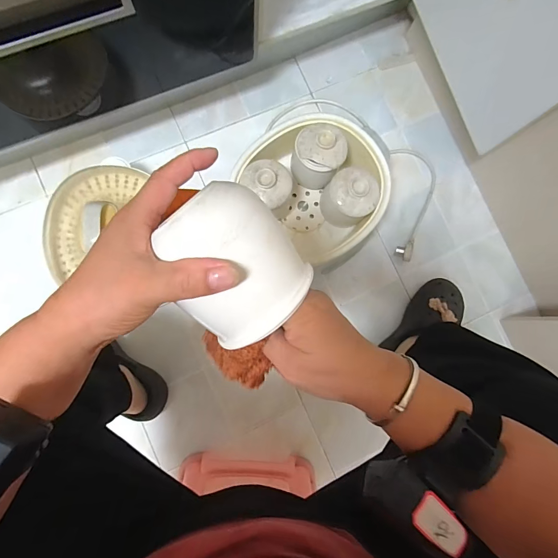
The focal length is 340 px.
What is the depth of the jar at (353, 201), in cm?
62.1
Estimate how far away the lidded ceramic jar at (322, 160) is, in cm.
63.0
